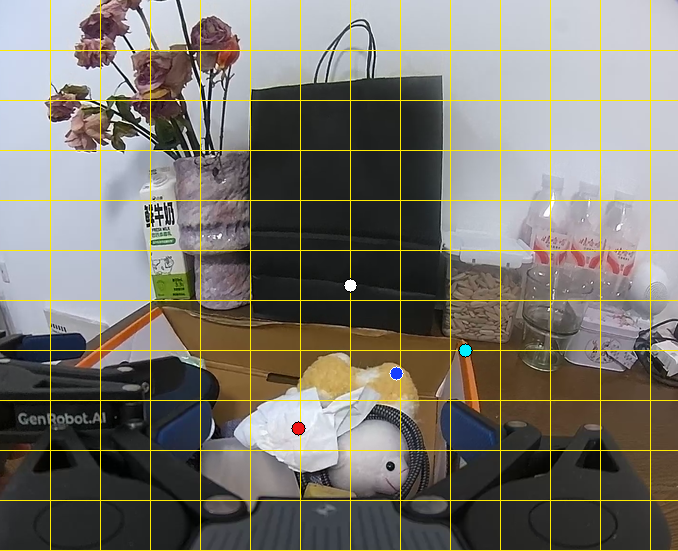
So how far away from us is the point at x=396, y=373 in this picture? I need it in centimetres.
27.2

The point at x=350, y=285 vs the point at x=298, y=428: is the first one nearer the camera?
no

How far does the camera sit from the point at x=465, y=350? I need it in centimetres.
27.9

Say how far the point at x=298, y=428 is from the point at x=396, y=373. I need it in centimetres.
10.1

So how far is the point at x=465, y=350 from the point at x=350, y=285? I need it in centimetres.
20.4

